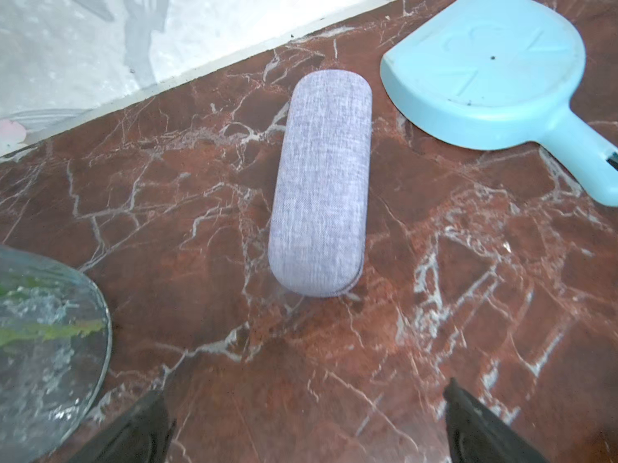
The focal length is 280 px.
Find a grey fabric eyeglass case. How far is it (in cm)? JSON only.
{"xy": [318, 217], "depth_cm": 17.3}
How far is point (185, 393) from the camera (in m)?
0.182
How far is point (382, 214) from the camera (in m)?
0.209
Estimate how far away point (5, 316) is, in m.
0.136
